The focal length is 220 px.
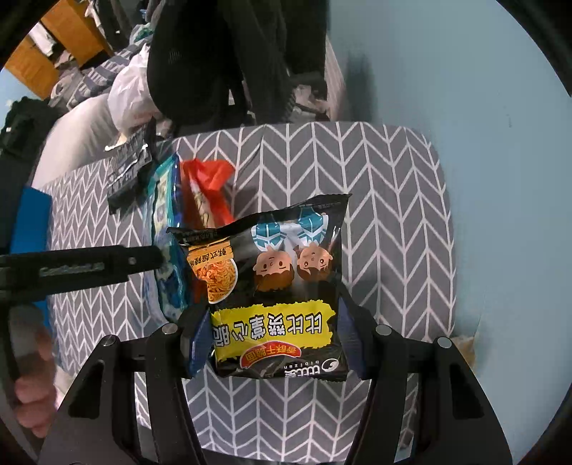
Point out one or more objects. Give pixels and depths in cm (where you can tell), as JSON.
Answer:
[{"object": "blue box", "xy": [30, 222]}, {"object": "black foil packet", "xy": [131, 167], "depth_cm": 21.1}, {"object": "teal packet", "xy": [162, 227], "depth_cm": 16.1}, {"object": "pale blue wall", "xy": [501, 142]}, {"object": "orange packet", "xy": [205, 193], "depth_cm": 17.6}]

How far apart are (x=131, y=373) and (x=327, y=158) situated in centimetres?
22.7

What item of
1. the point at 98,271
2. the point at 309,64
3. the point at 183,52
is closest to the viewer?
the point at 98,271

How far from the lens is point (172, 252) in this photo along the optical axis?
153mm

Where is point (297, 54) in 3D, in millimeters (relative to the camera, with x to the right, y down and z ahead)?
(97, -823, 776)

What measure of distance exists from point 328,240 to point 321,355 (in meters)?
0.059

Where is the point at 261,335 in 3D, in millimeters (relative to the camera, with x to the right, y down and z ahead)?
(-7, 50, 98)

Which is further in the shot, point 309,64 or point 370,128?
point 309,64

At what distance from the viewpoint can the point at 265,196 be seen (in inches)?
8.32

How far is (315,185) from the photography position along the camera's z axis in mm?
207

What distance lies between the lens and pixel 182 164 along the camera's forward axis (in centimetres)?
17.1

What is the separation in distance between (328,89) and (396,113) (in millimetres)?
740

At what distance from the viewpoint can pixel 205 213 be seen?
0.554ft

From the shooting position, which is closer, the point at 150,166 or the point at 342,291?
the point at 342,291

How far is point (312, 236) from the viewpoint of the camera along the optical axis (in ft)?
0.342

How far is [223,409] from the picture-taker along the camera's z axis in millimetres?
172

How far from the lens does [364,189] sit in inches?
7.85

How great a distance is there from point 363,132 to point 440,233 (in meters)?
0.135
